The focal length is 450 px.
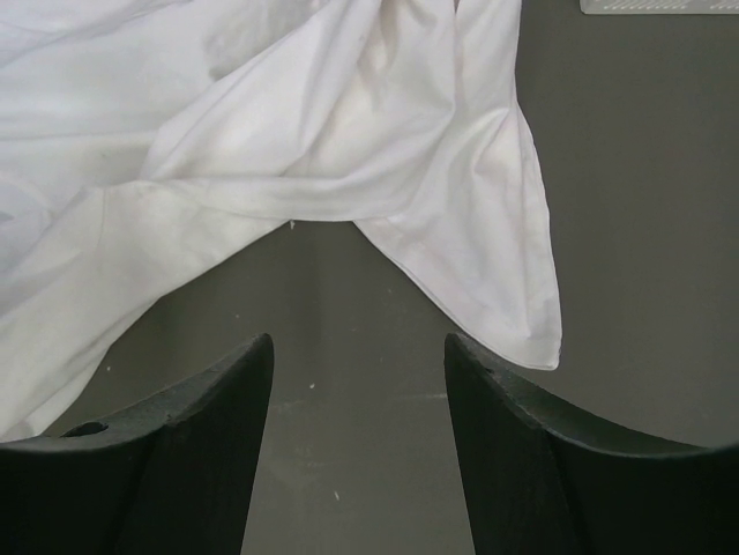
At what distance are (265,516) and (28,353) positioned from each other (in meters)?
0.17

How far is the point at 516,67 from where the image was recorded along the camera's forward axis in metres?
0.32

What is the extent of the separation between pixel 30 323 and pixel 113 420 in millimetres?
218

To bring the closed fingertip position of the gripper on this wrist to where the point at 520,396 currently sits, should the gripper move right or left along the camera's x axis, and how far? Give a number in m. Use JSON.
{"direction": "right", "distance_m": 0.035}

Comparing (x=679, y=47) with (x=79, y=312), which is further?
(x=679, y=47)

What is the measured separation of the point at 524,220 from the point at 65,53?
314 mm

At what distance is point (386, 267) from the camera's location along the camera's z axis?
0.989 ft

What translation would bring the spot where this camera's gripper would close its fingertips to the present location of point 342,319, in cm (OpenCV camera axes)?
(-1.4, 0.5, 14.8)

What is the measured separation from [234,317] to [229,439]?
201 millimetres

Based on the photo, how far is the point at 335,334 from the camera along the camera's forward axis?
0.971 ft

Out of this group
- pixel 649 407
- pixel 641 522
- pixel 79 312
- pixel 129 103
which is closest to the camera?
pixel 641 522

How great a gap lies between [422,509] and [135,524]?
0.27 metres

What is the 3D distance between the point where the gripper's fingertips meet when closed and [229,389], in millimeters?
58

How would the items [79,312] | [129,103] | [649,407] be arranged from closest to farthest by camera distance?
[79,312]
[129,103]
[649,407]

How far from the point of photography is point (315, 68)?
258 mm

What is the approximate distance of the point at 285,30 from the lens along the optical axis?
0.951 ft

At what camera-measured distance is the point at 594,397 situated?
30.5 centimetres

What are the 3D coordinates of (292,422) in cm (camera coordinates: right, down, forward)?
(-4.9, 9.1, 29.0)

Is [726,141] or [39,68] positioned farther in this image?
[726,141]

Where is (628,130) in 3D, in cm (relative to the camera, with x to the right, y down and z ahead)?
(18.5, -10.8, 31.9)

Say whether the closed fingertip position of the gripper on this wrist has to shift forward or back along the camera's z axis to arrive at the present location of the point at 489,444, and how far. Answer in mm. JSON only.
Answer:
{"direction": "back", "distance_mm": 52}

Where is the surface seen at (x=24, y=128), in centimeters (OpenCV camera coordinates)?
(-22.1, -9.8, 28.7)

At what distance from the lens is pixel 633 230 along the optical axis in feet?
1.03

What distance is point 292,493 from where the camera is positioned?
0.29 m

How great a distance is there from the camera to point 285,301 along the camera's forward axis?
11.61 inches

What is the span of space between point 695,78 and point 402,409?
318 mm

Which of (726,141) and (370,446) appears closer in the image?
(370,446)
